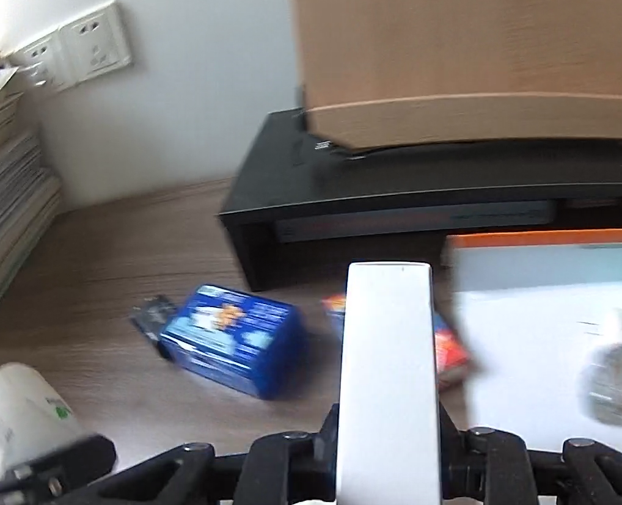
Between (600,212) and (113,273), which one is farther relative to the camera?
(113,273)

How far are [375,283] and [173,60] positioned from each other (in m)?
0.447

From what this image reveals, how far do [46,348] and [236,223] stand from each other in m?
0.226

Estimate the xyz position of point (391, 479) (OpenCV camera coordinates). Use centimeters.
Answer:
(1.6, 4.8, 8.6)

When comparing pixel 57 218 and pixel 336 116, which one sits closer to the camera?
pixel 336 116

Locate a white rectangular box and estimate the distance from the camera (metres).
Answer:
(387, 389), 0.101 metres

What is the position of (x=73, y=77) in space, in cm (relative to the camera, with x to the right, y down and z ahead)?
(-29.9, -22.0, 47.7)

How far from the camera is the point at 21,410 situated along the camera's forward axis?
14.9 centimetres

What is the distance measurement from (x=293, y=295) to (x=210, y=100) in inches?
10.66

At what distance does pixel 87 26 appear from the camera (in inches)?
17.19

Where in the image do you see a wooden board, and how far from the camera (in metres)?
(515,10), 0.283 metres

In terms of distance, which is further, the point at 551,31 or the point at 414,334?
the point at 551,31

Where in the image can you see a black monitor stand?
(503, 194)

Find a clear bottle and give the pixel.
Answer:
(619, 389)

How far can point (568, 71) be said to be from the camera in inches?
11.53

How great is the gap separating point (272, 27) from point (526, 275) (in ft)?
1.141

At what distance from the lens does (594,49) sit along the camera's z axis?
281mm

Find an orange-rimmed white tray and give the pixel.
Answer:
(533,334)

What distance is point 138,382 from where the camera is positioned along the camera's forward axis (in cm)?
31.3

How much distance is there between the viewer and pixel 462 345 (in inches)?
10.87

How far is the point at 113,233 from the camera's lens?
1.639 feet

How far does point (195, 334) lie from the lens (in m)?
0.291
